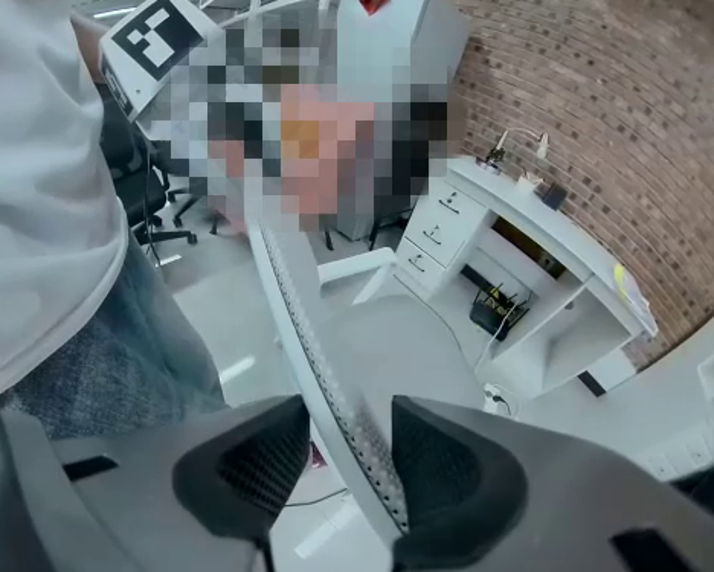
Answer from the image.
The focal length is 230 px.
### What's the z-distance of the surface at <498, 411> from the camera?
approx. 0.96 meters

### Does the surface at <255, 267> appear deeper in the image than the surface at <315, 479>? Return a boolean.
true

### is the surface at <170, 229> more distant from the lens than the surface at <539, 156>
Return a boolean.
true

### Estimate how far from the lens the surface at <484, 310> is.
approx. 1.38 meters

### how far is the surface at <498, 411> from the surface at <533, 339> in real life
approx. 0.58 meters

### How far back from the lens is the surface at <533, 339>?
approx. 1.24 meters

